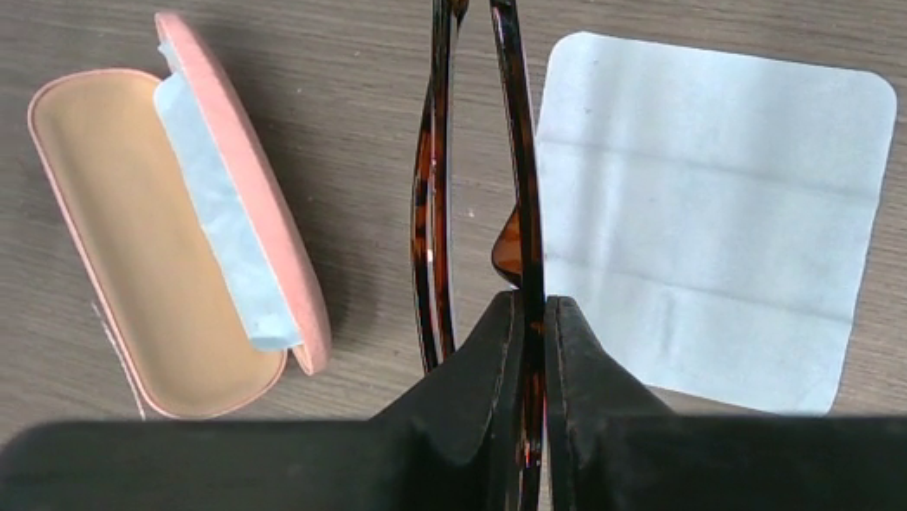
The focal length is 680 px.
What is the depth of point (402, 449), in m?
0.040
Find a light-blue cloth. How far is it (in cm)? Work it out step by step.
Location: (220, 212)
Edges: (165, 80), (279, 348)
Span in pixels = sqrt((279 - 165)**2 + (348 - 80)**2) = 291 px
True span ~ 13.3 cm
Depth = focal length * true span / span in pixels = 680 * 13.3 / 291 = 31.1 cm
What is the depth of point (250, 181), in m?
0.260
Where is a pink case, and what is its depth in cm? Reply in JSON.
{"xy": [191, 359], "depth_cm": 32.3}
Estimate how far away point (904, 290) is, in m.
0.257
